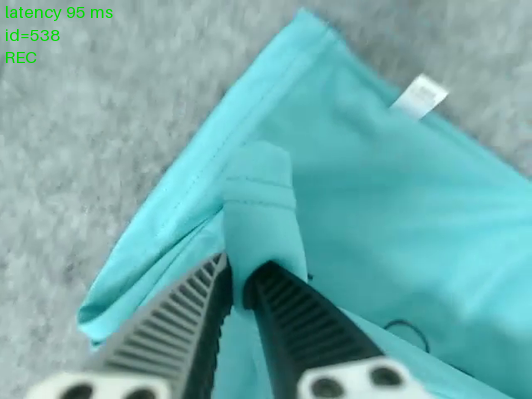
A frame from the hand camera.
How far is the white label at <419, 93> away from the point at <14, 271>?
about 17.8 centimeters
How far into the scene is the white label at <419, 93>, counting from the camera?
about 15.3 centimeters
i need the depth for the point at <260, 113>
about 14.7 centimeters
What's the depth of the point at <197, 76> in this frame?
about 14.0 centimeters
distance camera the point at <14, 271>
about 15.1 centimeters
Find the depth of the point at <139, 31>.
about 13.5 centimeters
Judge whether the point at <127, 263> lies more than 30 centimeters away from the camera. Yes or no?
no
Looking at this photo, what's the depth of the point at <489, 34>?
about 14.7 centimeters
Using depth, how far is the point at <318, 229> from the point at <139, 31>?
about 10.0 centimeters
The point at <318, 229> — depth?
about 15.3 centimeters
